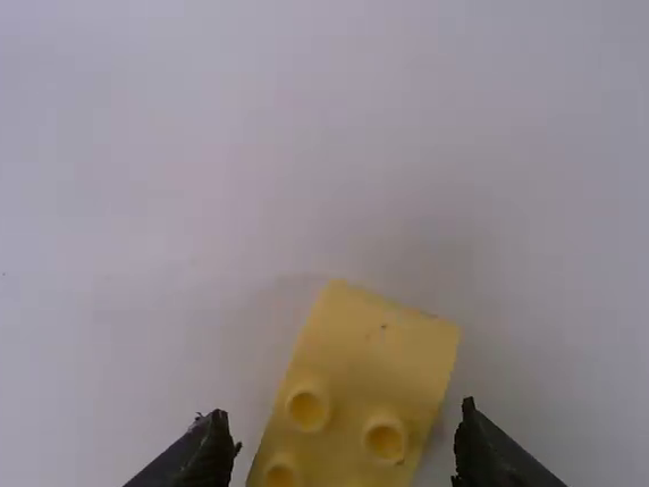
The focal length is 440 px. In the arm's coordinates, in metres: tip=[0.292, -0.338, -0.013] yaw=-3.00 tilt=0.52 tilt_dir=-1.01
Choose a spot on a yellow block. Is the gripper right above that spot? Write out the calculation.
Yellow block: at (373, 353)
Going straight down, the gripper lands at: (341, 436)
Offset right in the image ≈ 0.009 m
Offset up in the image ≈ 0.019 m
Image right, in the arm's axes = (cos(yaw), sin(yaw)) = (cos(-3.00), sin(-3.00)) = (-0.990, -0.141)
Image up, in the arm's axes = (-sin(yaw), cos(yaw)) = (0.141, -0.990)
Move = offset right · image right + offset up · image up = 0.009 · (-0.990, -0.141) + 0.019 · (0.141, -0.990) = (-0.006, -0.020) m
Goal = tip + move = (0.292, -0.338) + (-0.006, -0.020) = (0.286, -0.358) m
Distance to move = √((-0.006)² + (-0.020)²) = 0.021 m
Lined up (within 0.02 m)? 0.021 ≥ 0.02, so no
